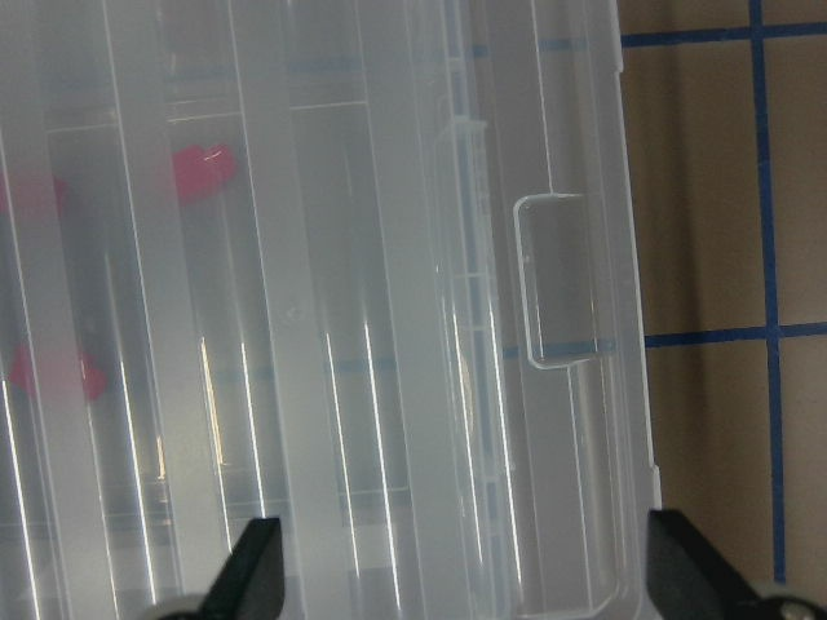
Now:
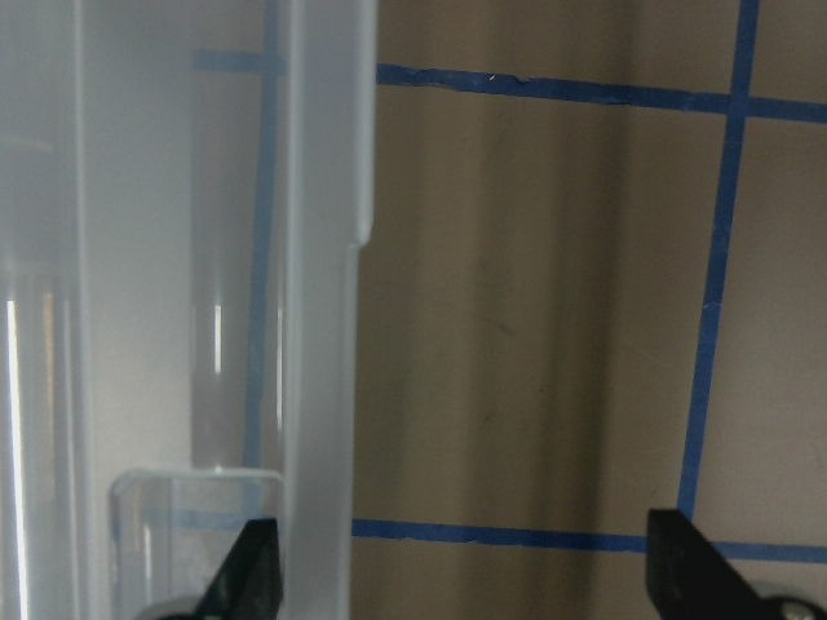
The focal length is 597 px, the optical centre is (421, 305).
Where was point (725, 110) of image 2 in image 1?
[749, 36]
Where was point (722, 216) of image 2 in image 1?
[760, 104]
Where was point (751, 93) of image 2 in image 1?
[764, 23]
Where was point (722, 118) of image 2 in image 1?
[748, 42]
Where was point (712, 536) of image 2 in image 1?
[793, 322]
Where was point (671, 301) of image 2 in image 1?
[736, 165]
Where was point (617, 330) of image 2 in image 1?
[704, 189]
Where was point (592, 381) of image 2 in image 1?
[693, 226]
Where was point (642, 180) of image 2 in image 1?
[704, 88]
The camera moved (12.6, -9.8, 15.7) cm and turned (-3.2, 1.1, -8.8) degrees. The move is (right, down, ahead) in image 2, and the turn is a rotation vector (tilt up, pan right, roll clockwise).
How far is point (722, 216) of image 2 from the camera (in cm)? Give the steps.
Same point in image 1: (760, 104)
Lens distortion: small
With the camera's turn undone = (760, 104) rotated by (3.2, -1.1, 8.8) degrees = (780, 123)
Parallax in y = 123 - 216 = -93 px
Pixels from centre = 123 - 305 = -182 px
Depth = (focal length · move down - pixels from centre · move ahead) / parallax = (597 · (-9.8) - (-182) · 15.7) / (-93) = (-5850.6 - (-2857.4)) / (-93) = -2993.2 / (-93) = 32.2 cm
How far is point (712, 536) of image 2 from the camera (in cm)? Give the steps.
Same point in image 1: (793, 322)
Lens distortion: small
With the camera's turn undone = (793, 322) rotated by (3.2, -1.1, 8.8) degrees = (772, 344)
Parallax in y = 344 - 536 = -192 px
Pixels from centre = 344 - 305 = 39 px
Depth = (focal length · move down - pixels from centre · move ahead) / parallax = (597 · (-9.8) - 39 · 15.7) / (-192) = (-5850.6 - 612.3) / (-192) = -6462.9 / (-192) = 33.7 cm
